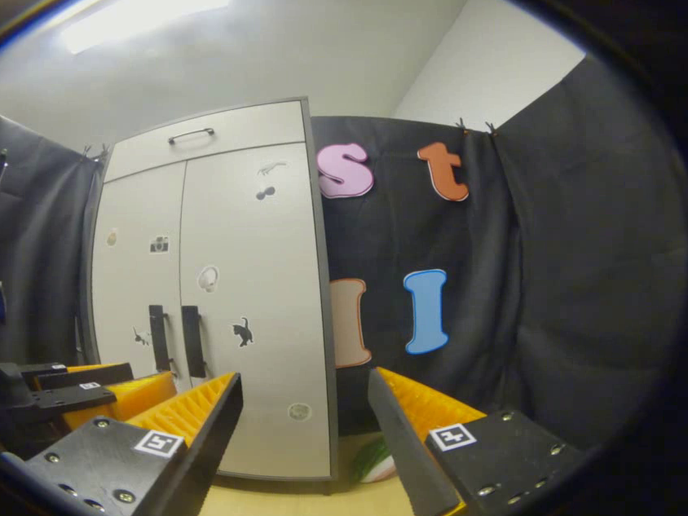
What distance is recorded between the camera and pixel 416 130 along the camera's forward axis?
37.01 inches

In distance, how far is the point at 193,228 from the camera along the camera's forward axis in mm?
438

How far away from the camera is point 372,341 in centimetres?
79.0

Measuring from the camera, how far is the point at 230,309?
16.51 inches

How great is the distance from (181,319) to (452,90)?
6.080 ft

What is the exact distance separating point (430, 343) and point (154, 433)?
2.916 feet

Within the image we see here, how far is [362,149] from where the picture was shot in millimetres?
877

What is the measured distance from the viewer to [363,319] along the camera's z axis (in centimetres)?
79.5

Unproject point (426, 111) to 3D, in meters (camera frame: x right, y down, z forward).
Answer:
(0.645, -1.185, 1.557)

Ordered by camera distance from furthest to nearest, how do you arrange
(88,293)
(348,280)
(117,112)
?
(117,112) → (348,280) → (88,293)

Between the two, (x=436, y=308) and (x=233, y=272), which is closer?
(x=233, y=272)

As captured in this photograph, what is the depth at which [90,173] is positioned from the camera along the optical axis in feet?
2.200

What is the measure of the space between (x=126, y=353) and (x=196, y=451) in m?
0.540

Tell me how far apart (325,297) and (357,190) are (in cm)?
52.8

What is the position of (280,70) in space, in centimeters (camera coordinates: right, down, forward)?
(-39.2, -163.4, 147.6)

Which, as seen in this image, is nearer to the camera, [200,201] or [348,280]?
[200,201]

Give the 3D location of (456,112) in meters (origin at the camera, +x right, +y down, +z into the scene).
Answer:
(0.710, -0.967, 1.242)

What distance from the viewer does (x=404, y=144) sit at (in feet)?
3.002

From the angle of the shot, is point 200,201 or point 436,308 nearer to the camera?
point 200,201

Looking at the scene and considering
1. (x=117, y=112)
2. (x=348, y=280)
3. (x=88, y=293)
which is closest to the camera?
(x=88, y=293)

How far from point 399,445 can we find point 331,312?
1.157ft

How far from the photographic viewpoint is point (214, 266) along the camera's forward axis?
1.412 ft

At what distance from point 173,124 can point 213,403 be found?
2.285ft
